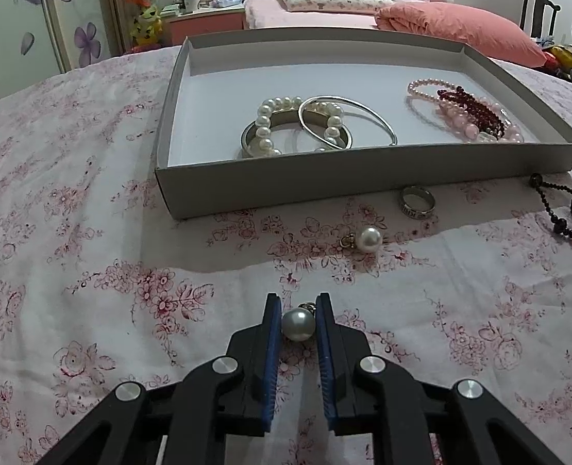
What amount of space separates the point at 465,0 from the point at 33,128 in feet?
9.68

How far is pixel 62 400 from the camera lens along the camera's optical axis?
3.85 inches

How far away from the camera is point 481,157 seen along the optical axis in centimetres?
16.2

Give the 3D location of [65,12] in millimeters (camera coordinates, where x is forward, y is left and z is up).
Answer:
(950, 1065, 1028)

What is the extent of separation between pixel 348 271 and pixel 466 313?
6.1 centimetres

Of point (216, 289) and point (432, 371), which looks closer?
point (432, 371)

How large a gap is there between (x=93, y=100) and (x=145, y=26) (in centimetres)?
186.0

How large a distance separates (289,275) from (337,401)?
0.08 m

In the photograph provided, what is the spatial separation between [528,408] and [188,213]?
0.19m

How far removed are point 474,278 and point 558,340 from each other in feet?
0.21

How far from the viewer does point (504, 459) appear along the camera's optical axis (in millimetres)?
42

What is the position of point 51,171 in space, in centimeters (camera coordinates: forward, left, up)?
(18.9, 17.7, 4.4)

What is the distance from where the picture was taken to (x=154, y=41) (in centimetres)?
162.9

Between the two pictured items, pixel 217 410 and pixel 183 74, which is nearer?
pixel 217 410

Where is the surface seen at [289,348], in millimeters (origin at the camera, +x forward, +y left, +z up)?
(121, -1, -46)

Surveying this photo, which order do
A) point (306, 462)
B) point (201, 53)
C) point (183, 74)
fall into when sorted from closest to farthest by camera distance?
point (306, 462) → point (183, 74) → point (201, 53)

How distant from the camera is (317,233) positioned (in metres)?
0.16

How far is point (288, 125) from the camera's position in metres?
0.21

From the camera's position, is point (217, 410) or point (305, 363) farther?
point (305, 363)

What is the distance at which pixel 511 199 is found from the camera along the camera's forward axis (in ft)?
0.58

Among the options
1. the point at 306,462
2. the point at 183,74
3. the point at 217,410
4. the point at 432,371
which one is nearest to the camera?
the point at 217,410

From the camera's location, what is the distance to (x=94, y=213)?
16.2 cm

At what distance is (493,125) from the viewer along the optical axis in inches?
8.45
